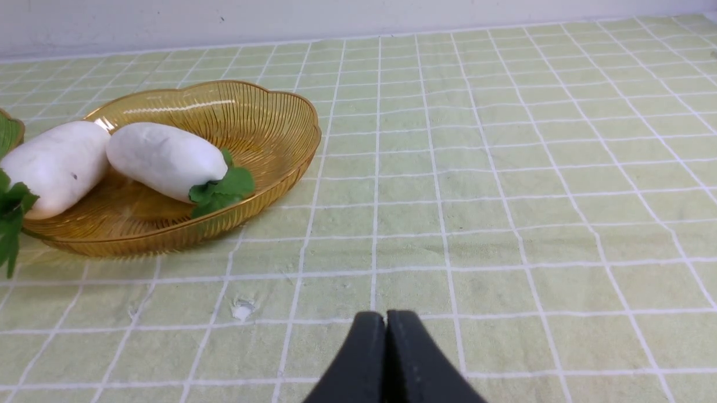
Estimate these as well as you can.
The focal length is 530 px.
is the camera less than 100 centimetres away from the spot at (x=656, y=53)
True or false? True.
depth of the spot at (x=471, y=58)
In cm, please. The camera is 62.9 centimetres from the spot at (x=471, y=58).
distance camera the spot at (x=330, y=344)
In cm, please. Somewhere near 29.3 centimetres.
Find the depth of the spot at (x=664, y=31). In cm, please. The depth is 64.2 centimetres.
Measure the spot at (x=656, y=53) to the spot at (x=309, y=247), straight line. In cm, please. Around 47.4 centimetres, point to point.
What is the distance between the camera and the spot at (x=244, y=287)? In cm, please. 33.8 centimetres, roughly.
